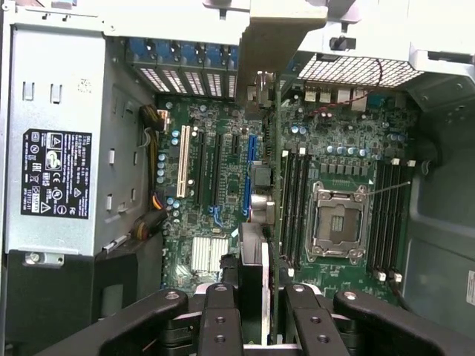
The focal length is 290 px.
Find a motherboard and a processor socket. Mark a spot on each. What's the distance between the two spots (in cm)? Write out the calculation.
Motherboard: at (345, 152), depth ~ 36.2 cm
Processor socket: at (337, 226), depth ~ 36.5 cm
Offset in the image plane ~ 9.3 cm
Depth offset = 36.5 - 36.2 = 0.3 cm
Straight-line distance = sqrt(offset in the image plane**2 + depth offset**2) = sqrt(9.3**2 + 0.3**2) = 9.3 cm
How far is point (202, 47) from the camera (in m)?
0.238
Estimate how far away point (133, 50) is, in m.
0.240
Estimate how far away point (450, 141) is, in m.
0.310
